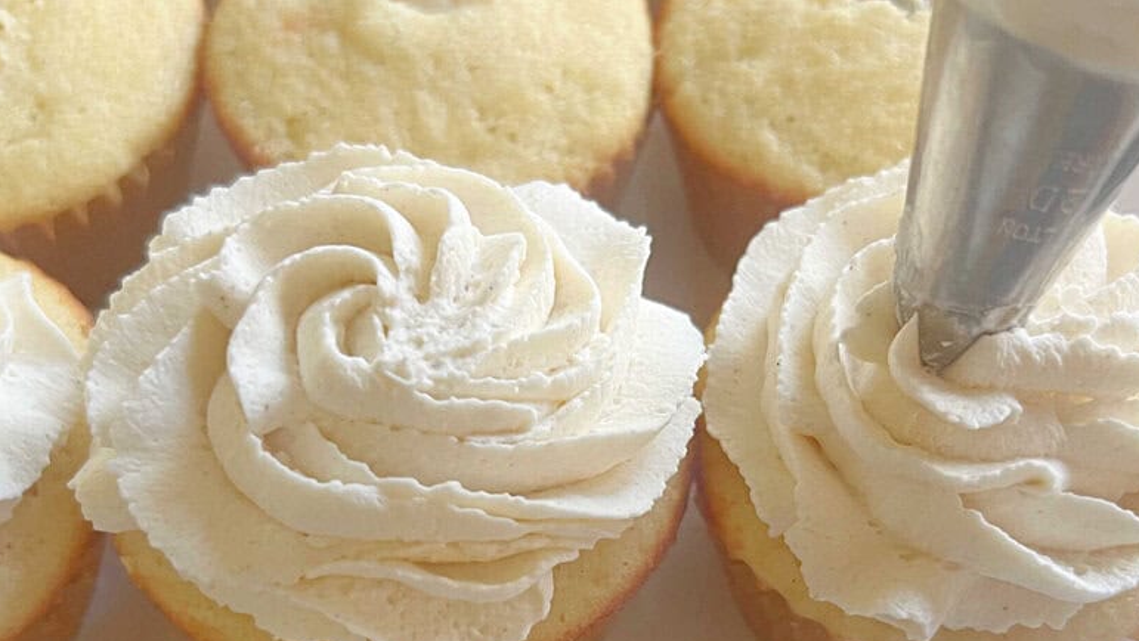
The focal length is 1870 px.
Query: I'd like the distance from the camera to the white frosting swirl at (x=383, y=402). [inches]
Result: approximately 8.1 in
